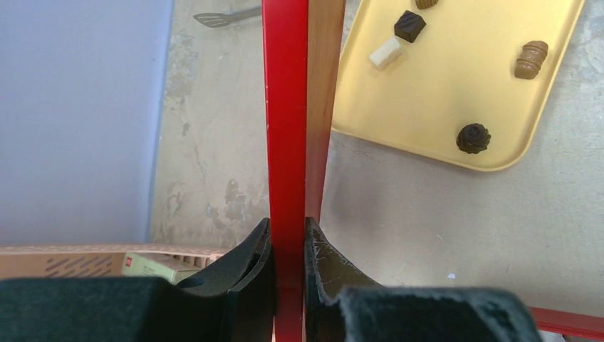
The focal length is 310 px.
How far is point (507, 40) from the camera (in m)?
0.303
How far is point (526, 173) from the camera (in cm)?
27.7
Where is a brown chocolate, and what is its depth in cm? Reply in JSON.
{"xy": [533, 55], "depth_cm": 27.7}
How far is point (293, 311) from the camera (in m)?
0.113
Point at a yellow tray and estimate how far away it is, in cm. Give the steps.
Position in the image: (449, 87)
Edge pixels: (350, 34), (549, 90)
Size in the image = sqrt((549 - 350)^2 + (90 - 34)^2) = 207 px
True size ≈ 22.2 cm
Depth = focal length * true size / size in the image = 310 * 22.2 / 207 = 33.2 cm
